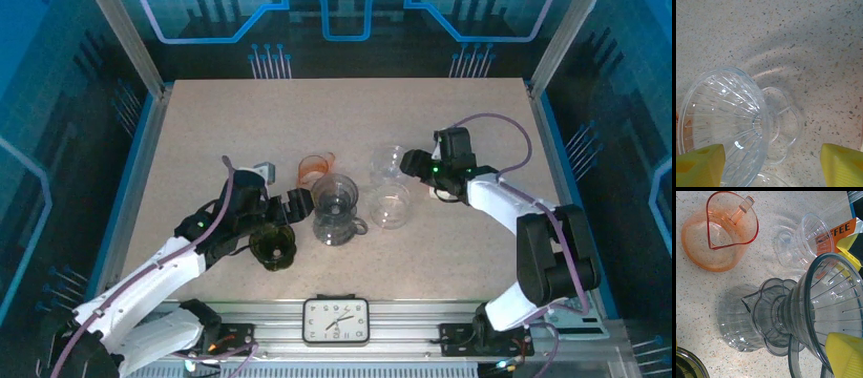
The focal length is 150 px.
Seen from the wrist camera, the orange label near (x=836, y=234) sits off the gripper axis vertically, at 0.013 metres up.
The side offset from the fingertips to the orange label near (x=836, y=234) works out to 0.217 metres right.
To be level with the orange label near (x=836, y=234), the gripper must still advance 0.337 metres.
